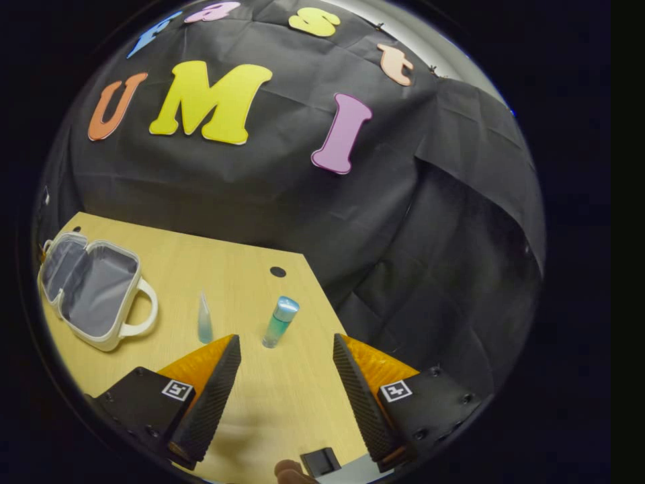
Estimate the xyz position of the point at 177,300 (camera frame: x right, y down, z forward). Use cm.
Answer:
(-31.8, 14.4, 39.5)

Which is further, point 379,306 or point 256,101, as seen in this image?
point 379,306

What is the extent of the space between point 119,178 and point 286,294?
2.292 feet

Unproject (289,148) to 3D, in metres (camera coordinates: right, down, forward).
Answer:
(-0.086, -0.317, 0.600)

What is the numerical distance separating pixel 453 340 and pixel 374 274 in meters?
0.50

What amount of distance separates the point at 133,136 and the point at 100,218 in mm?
347

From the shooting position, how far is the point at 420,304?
819 millimetres

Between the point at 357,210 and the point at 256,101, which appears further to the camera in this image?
the point at 357,210

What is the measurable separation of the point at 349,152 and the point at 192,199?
1.744 feet

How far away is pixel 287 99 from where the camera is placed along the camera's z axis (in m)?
0.52

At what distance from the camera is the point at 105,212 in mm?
471

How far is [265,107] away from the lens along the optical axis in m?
0.51

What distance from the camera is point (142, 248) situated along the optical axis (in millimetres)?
481

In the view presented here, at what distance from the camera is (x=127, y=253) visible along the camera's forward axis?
0.35 m

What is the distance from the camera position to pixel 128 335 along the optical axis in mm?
227

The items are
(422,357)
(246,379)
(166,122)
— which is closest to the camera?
(246,379)

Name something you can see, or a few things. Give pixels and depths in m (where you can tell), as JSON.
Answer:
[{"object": "suitcase", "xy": [90, 289]}, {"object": "table", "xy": [234, 269], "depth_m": 0.595}, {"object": "teal bottle", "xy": [281, 321], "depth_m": 0.342}]

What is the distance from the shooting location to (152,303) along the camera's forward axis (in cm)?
31.8
